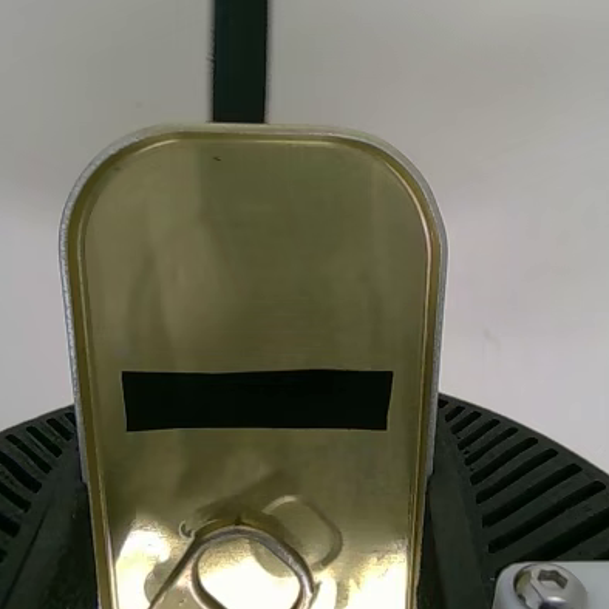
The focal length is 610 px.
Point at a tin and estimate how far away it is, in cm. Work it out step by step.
Pixel: (257, 265)
Edge pixels: (78, 421), (435, 421)
Size in pixels = 435 - 78 = 357 px
Real size ~ 5.3 cm
Distance from the camera = focal length * real size / size in pixels = 610 * 5.3 / 357 = 9.1 cm
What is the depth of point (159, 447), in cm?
9.1
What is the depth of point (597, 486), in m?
0.09
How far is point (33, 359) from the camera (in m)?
0.22
